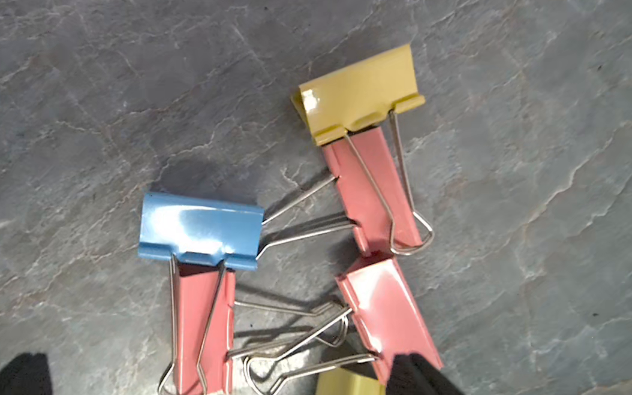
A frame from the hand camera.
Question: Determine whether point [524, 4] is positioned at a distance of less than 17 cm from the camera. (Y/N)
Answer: N

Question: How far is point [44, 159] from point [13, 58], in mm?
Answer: About 44 mm

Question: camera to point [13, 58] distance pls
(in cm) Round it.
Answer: About 15 cm

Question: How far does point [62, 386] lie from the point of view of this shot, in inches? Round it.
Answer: About 7 in

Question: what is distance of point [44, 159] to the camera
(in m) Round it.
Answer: About 0.16 m

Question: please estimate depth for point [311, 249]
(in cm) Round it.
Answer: About 20 cm

